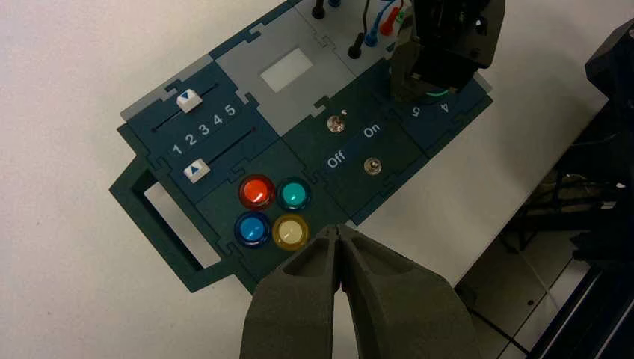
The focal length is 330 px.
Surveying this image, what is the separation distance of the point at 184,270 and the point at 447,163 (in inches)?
12.85

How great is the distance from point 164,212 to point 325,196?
0.19m

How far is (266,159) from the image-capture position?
0.30 metres

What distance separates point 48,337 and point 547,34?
72.6 cm

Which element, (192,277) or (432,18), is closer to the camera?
(432,18)

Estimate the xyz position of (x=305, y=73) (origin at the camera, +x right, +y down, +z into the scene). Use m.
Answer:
(-0.011, -0.107, 0.318)

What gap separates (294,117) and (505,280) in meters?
0.50

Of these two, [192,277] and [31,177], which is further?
[31,177]

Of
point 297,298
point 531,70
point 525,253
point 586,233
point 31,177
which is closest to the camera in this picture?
point 297,298

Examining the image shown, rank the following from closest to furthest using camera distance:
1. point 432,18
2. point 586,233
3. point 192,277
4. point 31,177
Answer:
point 432,18 < point 192,277 < point 31,177 < point 586,233

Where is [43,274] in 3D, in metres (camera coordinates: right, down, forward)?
(-0.286, 0.097, 0.336)

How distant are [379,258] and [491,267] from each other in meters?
0.62

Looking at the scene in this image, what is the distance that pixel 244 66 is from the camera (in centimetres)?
31.1

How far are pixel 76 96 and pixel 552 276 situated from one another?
2.315 feet

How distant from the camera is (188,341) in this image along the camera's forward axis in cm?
34.2

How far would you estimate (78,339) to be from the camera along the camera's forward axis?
0.33m

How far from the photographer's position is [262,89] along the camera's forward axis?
0.31 meters

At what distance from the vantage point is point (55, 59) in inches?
14.77

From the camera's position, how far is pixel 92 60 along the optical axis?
0.38 m

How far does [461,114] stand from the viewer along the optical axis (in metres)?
0.33

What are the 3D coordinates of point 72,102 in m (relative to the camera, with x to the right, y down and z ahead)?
(-0.280, -0.092, 0.369)

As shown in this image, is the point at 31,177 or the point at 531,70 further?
the point at 531,70

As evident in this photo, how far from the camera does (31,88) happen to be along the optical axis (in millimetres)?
367
